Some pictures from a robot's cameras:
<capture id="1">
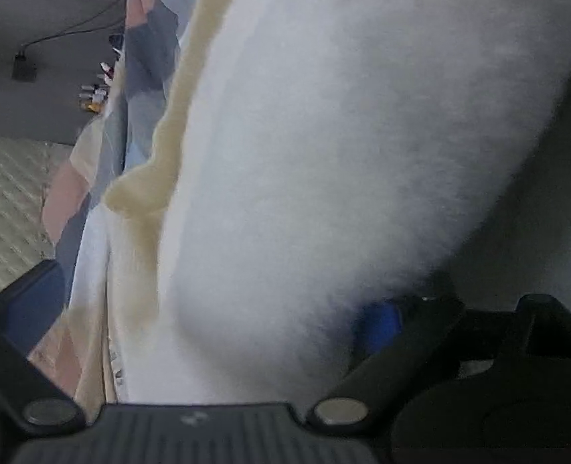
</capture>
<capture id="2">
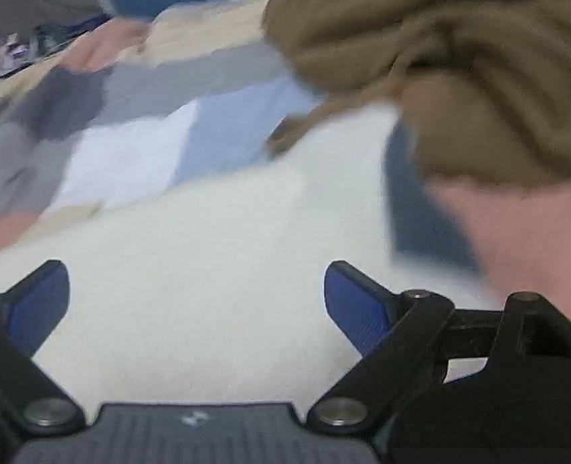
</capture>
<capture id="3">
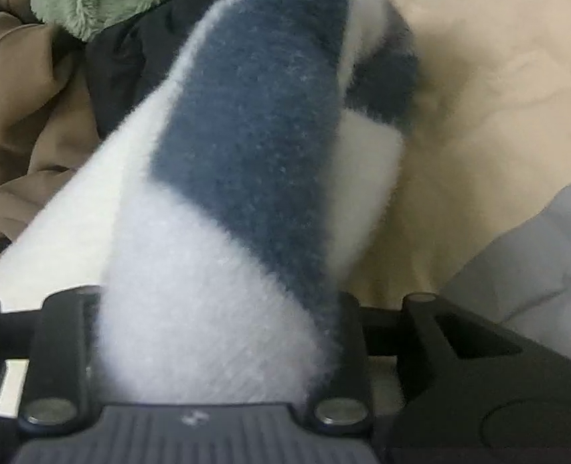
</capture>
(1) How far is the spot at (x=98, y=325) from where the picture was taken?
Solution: Approx. 7.9 centimetres
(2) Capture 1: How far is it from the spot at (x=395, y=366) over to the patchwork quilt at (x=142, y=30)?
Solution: Approx. 83.5 centimetres
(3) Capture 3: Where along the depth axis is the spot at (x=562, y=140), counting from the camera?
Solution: Approx. 13.2 centimetres
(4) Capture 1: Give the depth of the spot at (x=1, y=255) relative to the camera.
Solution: Approx. 113.5 centimetres
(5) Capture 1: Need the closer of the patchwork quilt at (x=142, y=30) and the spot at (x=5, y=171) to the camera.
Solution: The patchwork quilt at (x=142, y=30)
